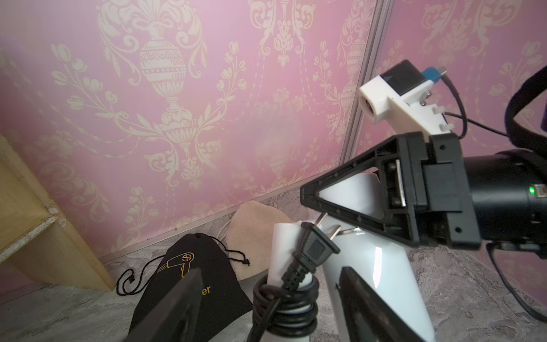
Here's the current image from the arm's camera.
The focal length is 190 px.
Input: If a robot cleared objects in order of distance from the camera, farthest first, would the black plug located at (316,247) be cleared before the beige pouch located at (255,217)?
a: no b: yes
Output: a
Input: A laser rangefinder at the camera fires one pulse that strikes both the black plug located at (316,247) and the beige pouch located at (255,217). Does the reflection off the black plug located at (316,247) come back later?
a: no b: yes
Output: a
